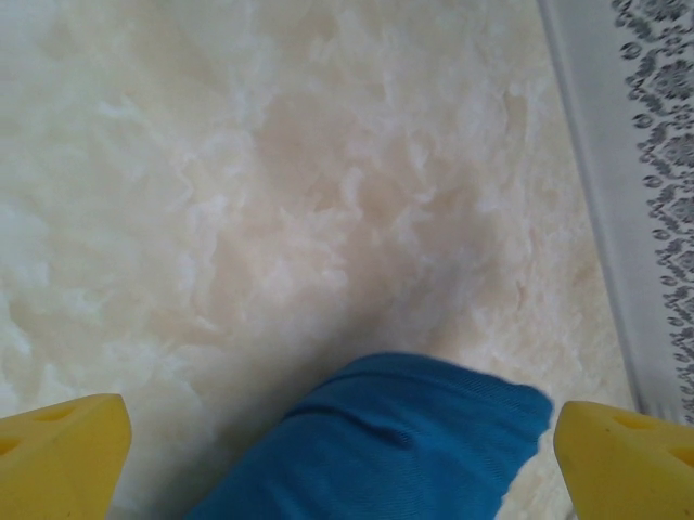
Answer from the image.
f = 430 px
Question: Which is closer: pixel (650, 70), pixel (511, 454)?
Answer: pixel (511, 454)

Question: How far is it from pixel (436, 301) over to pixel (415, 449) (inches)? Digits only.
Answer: 5.8

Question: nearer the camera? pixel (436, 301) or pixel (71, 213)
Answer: pixel (71, 213)

